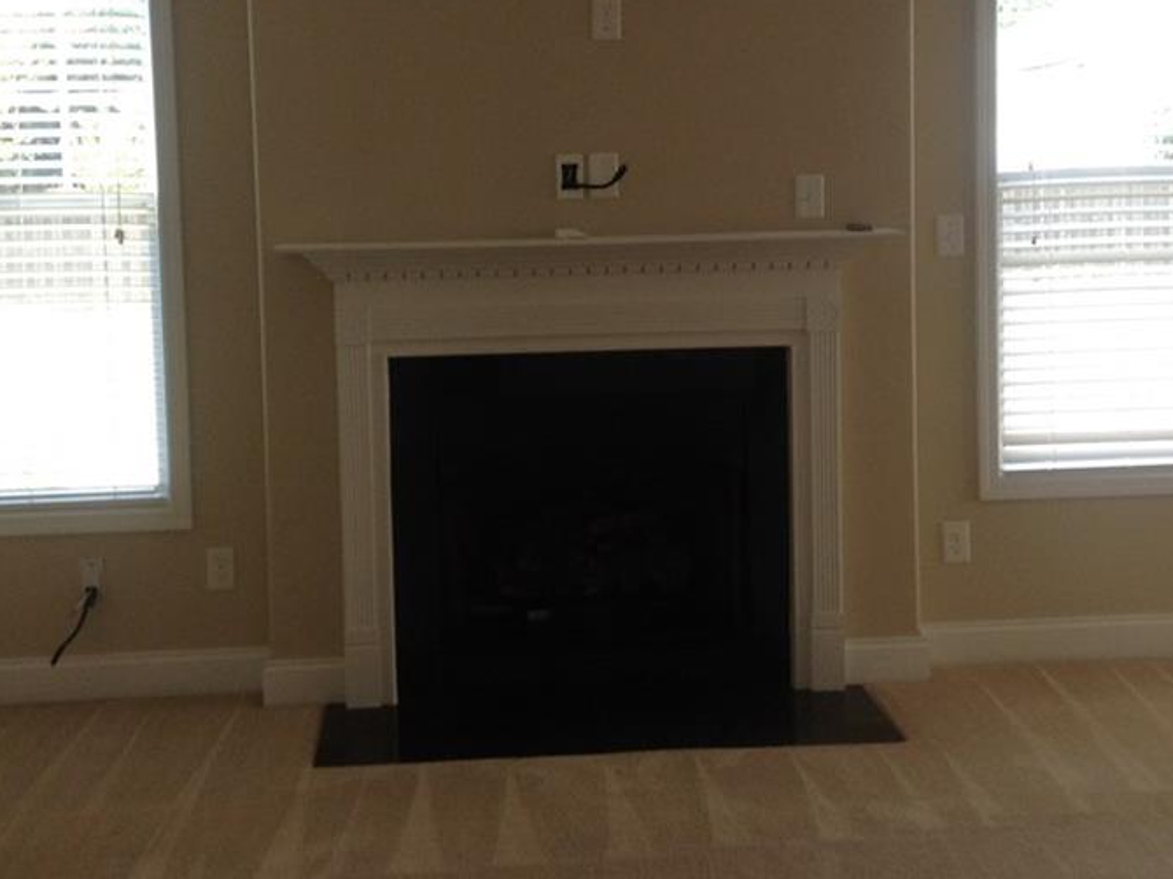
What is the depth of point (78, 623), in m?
4.787
